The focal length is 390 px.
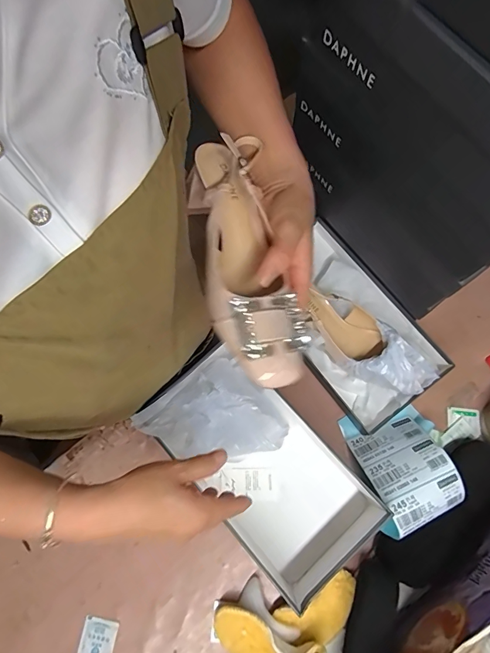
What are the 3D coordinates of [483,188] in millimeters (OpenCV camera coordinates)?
(197, -114, 326)

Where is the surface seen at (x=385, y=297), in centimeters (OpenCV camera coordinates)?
(21.5, -4.4, 60.0)

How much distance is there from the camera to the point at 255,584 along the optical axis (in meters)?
0.51

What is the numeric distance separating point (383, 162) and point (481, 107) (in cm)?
12.9

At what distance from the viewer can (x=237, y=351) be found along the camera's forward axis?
309 millimetres

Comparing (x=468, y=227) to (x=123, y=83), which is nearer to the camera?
(x=123, y=83)

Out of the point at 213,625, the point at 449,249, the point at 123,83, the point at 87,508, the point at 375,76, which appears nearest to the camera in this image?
the point at 123,83

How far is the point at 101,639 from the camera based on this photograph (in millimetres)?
504

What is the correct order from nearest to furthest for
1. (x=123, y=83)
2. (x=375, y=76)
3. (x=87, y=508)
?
(x=123, y=83), (x=87, y=508), (x=375, y=76)

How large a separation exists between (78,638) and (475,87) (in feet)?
2.38

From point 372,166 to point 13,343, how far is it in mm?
387

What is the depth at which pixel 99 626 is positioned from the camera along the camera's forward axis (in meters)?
0.51

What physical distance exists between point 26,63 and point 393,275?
18.76 inches

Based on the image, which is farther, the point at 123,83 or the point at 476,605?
the point at 476,605

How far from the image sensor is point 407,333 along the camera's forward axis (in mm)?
589

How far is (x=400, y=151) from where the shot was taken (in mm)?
383

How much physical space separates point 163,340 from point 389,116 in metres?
0.30

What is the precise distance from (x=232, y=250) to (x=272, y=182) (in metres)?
0.07

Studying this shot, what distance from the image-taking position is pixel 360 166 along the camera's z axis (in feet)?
1.48

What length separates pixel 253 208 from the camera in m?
0.38

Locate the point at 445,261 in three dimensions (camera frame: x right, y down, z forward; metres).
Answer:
(0.217, -0.070, 0.425)

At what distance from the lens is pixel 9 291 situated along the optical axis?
221 mm
